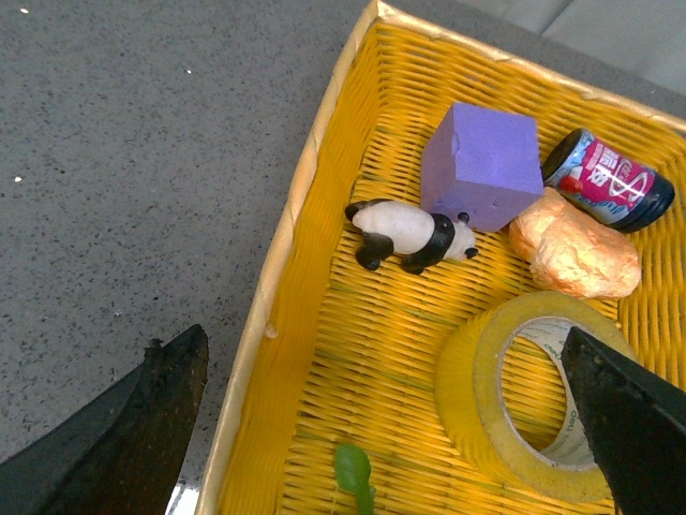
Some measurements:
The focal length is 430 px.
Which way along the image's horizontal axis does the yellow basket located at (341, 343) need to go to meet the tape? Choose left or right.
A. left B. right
B.
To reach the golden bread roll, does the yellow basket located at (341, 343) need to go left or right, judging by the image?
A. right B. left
A.
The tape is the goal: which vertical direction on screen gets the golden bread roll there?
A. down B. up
A.
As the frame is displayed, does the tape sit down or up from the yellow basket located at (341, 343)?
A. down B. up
A.
